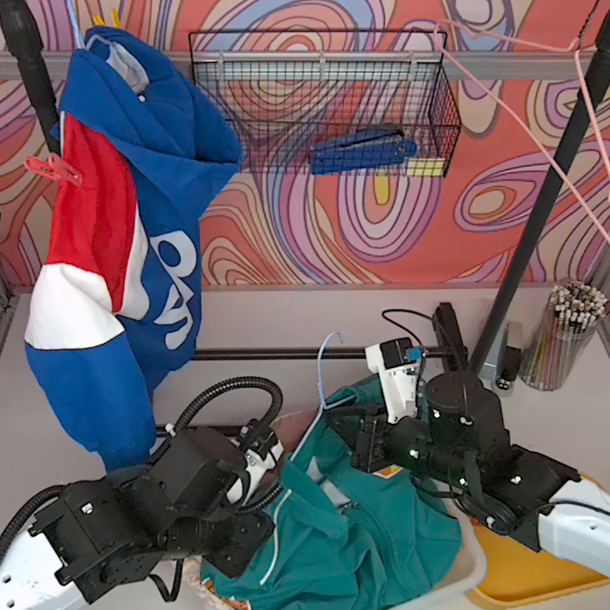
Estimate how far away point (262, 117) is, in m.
1.059
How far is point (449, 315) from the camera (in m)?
1.152
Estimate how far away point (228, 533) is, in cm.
61.7
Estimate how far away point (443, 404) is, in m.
0.593
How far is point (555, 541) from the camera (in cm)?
55.2
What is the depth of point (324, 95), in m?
0.976
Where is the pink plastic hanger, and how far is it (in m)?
(533, 79), 0.967 m
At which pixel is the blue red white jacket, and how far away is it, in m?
(104, 324), 0.574 m
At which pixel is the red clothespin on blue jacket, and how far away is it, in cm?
(59, 170), 53.9 cm
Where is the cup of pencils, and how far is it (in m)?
(575, 309), 0.945 m
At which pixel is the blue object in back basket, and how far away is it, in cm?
(398, 148), 88.1 cm
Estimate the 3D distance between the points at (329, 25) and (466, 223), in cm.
45.2
